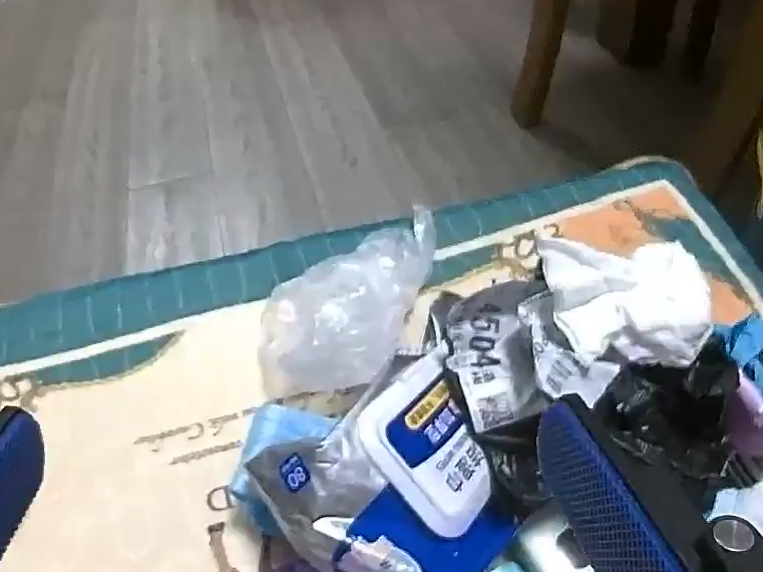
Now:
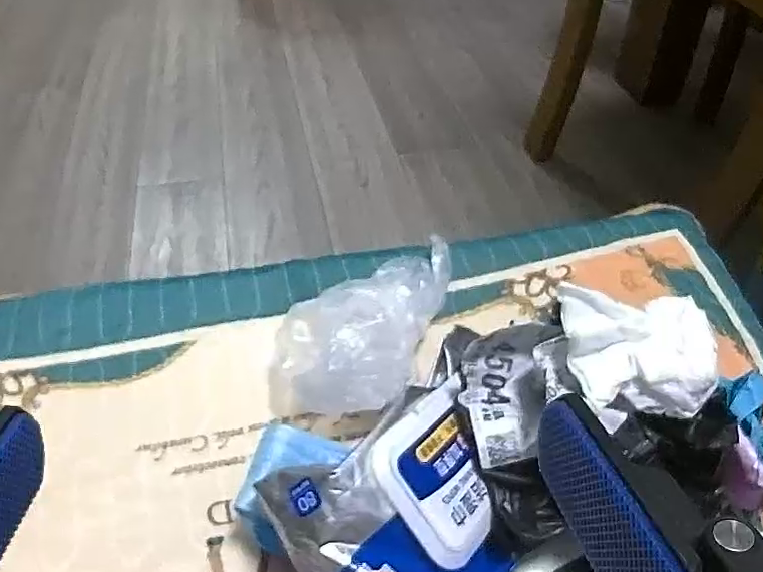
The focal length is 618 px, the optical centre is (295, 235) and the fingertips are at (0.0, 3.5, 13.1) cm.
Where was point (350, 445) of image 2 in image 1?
[340, 418]
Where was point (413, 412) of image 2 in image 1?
[399, 381]
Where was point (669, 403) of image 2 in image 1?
[663, 352]
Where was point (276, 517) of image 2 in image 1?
[268, 496]
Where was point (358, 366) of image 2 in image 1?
[344, 339]
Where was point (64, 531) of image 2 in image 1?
[68, 529]
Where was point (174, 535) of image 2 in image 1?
[176, 524]
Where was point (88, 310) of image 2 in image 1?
[78, 310]
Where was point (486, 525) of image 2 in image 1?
[485, 490]
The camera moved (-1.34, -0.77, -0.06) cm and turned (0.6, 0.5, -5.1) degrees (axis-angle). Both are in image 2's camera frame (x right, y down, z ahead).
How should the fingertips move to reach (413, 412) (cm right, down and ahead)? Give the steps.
Same point in image 1: (399, 381)
Lens distortion: small
Corrected for the turn = (399, 381) rotated by (-0.6, -0.5, 5.1) degrees = (380, 396)
Shift in x = 380 - 413 = -33 px
Pixels from centre = 380 - 295 = 85 px
Depth = (focal length * move right - pixels from centre * move ahead) / shift = (618 * (-1.34) - 85 * (-0.06)) / (-33) = (-828.12 - (-5.1)) / (-33) = -823.02 / (-33) = 24.9 cm
Right of the camera ≈ 5.0 cm
Down from the camera ≈ 7.4 cm
Offset = (right, down, depth) - fingertips = (5.0, 7.4, 24.9) - (0.0, 3.5, 13.1) = (5.0, 3.9, 11.8) cm
Between the fingers? no
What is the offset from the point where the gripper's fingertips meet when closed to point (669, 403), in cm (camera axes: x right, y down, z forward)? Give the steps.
Same point in image 1: (663, 352)
Lens distortion: too large to triangulate
Depth by eye ≈ 21.9 cm
Right of the camera ≈ 15.8 cm
Down from the camera ≈ 7.1 cm
Offset = (right, down, depth) - fingertips = (15.8, 7.1, 21.9) - (0.0, 3.5, 13.1) = (15.8, 3.6, 8.8) cm
Between the fingers? no
